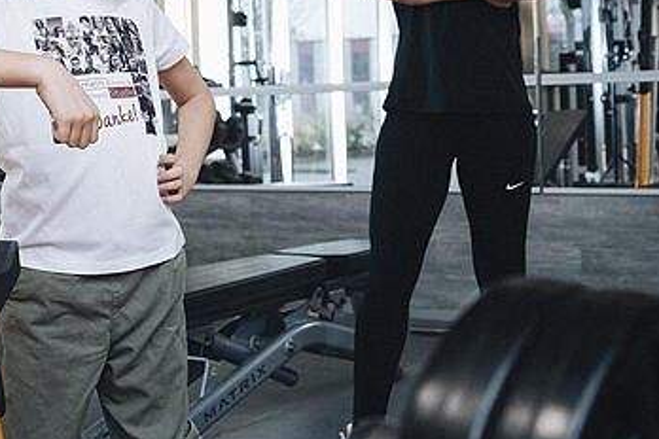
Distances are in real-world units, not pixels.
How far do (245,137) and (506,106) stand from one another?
8.55ft

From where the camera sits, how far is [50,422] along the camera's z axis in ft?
4.48

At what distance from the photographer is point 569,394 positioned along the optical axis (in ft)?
1.58

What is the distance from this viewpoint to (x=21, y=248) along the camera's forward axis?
4.55 ft

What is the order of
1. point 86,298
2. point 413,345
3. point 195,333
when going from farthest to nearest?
point 413,345 > point 195,333 > point 86,298

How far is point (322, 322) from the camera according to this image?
109 inches

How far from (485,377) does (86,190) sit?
96 cm

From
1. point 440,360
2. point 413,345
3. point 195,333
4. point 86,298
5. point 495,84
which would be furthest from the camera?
point 413,345

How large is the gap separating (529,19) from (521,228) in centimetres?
200

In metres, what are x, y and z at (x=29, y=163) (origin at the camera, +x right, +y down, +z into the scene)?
(-0.35, -0.06, 1.40)

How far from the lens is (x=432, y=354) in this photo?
523 millimetres

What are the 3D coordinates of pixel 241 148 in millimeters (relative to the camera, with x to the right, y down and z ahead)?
(-330, -266, 4603)

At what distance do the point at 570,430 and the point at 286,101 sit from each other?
406cm

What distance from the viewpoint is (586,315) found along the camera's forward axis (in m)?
0.50

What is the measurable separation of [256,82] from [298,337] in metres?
2.03

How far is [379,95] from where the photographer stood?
430 centimetres

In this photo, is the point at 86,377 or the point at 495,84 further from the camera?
the point at 495,84

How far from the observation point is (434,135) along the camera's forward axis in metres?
2.05

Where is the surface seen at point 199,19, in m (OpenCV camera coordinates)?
(-0.48, -0.75, 4.55)

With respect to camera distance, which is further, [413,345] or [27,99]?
[413,345]

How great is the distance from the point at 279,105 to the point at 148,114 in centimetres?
305

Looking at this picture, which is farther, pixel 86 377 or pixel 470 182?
pixel 470 182

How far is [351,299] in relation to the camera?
12.3ft
